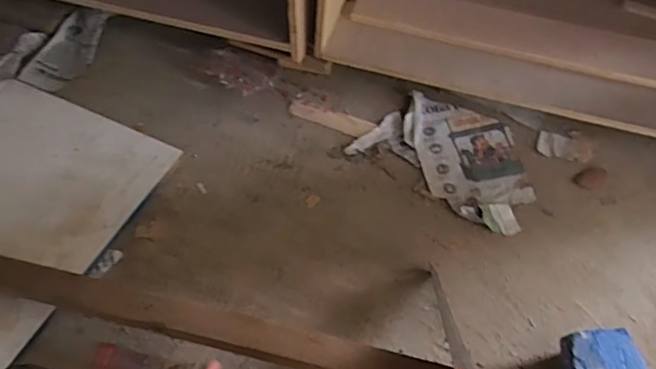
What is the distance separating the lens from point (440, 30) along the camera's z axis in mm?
1020

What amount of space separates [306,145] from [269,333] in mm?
396

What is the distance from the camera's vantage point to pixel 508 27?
1.003 metres

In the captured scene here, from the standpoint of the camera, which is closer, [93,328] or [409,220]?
[93,328]

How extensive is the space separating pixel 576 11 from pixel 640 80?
0.244 m

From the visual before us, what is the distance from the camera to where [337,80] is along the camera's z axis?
104.6cm

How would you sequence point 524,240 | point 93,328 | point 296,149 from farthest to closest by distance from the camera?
point 296,149 → point 524,240 → point 93,328

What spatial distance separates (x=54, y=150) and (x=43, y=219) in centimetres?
13.6

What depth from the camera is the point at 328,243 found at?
831mm

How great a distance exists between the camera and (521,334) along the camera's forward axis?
764mm

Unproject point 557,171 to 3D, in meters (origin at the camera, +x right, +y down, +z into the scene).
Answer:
(0.397, -0.022, 0.940)

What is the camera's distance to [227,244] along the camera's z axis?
0.826 meters

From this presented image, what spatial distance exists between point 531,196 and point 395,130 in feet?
0.831

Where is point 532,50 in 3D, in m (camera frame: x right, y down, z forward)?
(0.371, -0.241, 1.001)

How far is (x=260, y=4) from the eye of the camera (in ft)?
3.467

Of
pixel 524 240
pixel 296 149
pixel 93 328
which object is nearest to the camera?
pixel 93 328

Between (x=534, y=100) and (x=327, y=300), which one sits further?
(x=534, y=100)

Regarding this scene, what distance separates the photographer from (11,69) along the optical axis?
39.86 inches

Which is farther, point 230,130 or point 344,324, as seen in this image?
point 230,130

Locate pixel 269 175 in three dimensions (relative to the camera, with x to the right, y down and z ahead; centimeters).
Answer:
(-9.9, -1.3, 90.7)

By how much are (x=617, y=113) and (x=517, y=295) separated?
1.351ft

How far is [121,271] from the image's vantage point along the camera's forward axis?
787 mm

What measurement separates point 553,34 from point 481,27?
0.126 metres
